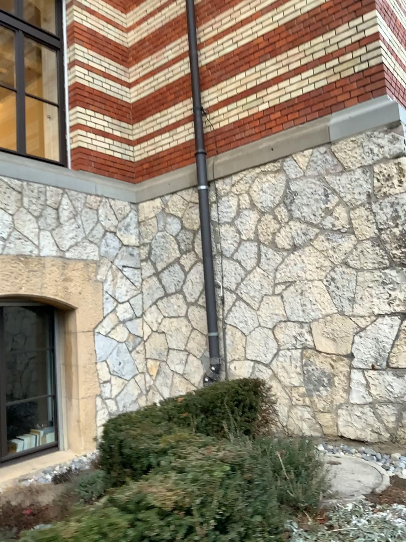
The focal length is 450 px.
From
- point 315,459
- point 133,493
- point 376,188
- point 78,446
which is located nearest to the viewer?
point 133,493

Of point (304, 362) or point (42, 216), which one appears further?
point (42, 216)

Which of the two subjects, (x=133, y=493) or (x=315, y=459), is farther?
(x=315, y=459)

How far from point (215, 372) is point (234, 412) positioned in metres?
1.52

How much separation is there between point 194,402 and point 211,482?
1548 mm

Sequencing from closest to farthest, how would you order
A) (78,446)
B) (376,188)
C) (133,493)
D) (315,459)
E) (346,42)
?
(133,493) < (315,459) < (376,188) < (346,42) < (78,446)

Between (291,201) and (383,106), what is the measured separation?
112 cm

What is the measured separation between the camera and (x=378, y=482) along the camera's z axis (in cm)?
314

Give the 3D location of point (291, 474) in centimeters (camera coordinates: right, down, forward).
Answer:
(54, 126, 272)

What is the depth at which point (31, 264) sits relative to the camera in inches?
178

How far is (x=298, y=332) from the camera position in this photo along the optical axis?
13.9ft

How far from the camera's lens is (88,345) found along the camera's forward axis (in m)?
4.92

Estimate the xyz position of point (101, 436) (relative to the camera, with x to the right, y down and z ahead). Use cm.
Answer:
(-55, 93, 245)

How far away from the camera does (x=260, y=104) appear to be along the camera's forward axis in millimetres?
4738

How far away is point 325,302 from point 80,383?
2.71 meters

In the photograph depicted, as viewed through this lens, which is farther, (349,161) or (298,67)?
(298,67)

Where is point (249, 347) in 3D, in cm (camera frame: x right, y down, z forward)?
(48, 83, 457)

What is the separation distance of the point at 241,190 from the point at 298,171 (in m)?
0.67

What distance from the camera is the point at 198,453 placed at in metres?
1.85

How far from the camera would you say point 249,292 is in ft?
15.1

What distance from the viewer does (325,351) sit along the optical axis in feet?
13.2

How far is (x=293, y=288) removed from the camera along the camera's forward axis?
4.29 metres

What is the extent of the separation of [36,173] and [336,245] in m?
3.12
